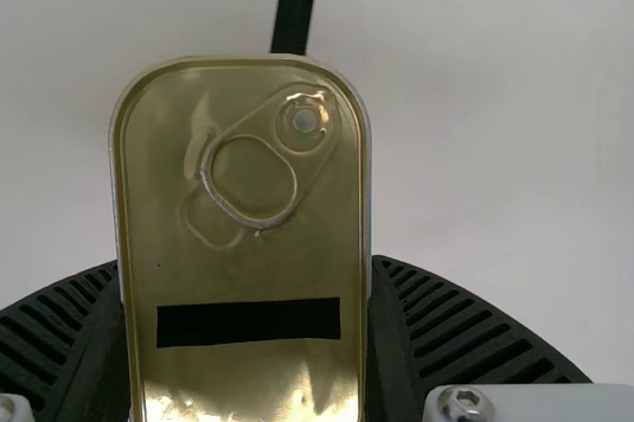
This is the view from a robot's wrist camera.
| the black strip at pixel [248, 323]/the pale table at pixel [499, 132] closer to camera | the black strip |
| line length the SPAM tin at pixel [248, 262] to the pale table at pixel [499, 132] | 20.4 cm |
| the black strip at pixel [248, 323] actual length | 4.1 cm |
